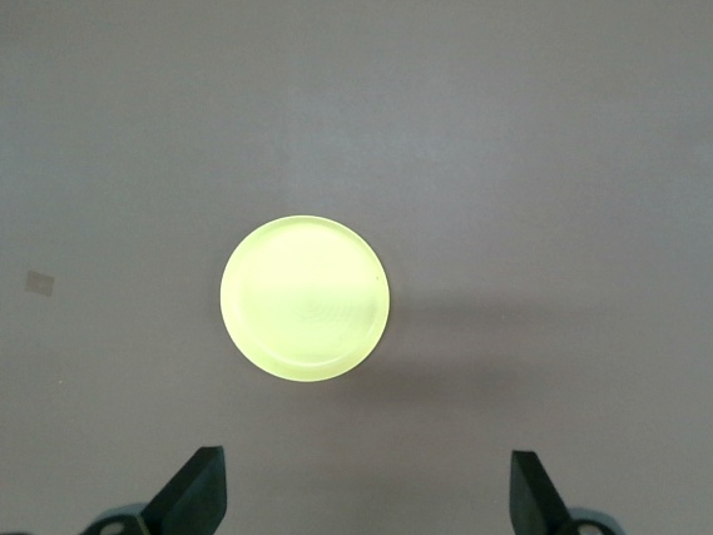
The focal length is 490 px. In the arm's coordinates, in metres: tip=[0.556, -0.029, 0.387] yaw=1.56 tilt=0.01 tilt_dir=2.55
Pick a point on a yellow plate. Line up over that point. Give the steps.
Yellow plate: pixel (306, 297)
Spot straight below the gripper: (389, 301)
Offset right in the image ≈ -0.093 m
Offset up in the image ≈ 0.005 m
Image right, in the arm's axes = (cos(yaw), sin(yaw)) = (cos(1.56), sin(1.56)) = (0.011, 1.000)
Image up, in the arm's axes = (-sin(yaw), cos(yaw)) = (-1.000, 0.011)
Move = offset right × image right + offset up × image up = -0.093 × (0.011, 1.000) + 0.005 × (-1.000, 0.011) = (-0.006, -0.093) m
Target = tip + move = (0.556, -0.029) + (-0.006, -0.093) = (0.550, -0.122) m
Length of the move = √((-0.006)² + (-0.093)²) = 0.093 m
Lined up to begin with (within 0.02 m)? 0.093 ≥ 0.02, so no
